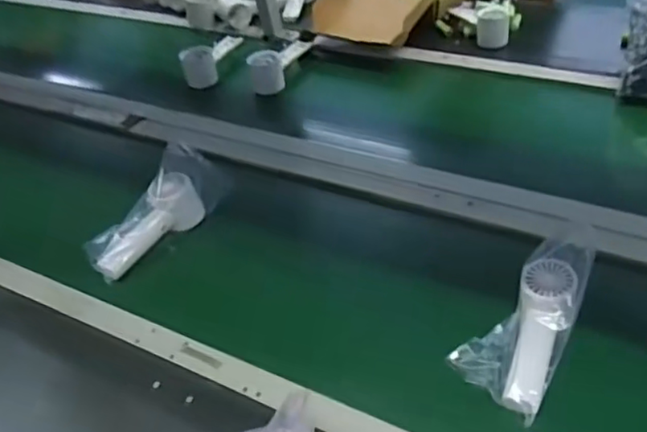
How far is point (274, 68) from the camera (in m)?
1.080
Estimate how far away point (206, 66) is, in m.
1.131
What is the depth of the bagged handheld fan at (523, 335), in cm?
61.7
